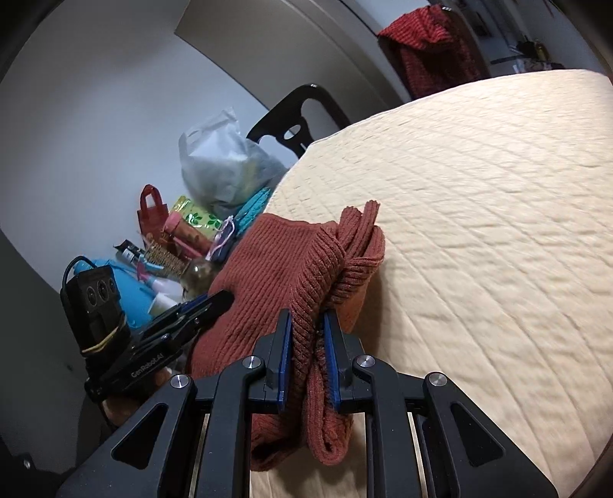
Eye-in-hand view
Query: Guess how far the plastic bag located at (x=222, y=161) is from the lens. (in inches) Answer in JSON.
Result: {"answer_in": 28.5}
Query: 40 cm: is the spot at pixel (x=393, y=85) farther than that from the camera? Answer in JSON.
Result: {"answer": true}
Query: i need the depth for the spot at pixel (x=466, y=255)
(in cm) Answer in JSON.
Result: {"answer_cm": 15.6}
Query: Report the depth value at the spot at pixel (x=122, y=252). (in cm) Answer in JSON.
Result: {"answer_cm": 59.2}
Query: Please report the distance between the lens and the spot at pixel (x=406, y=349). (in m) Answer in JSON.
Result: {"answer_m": 0.152}
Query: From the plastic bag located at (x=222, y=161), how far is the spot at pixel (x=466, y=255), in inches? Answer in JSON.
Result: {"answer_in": 30.3}
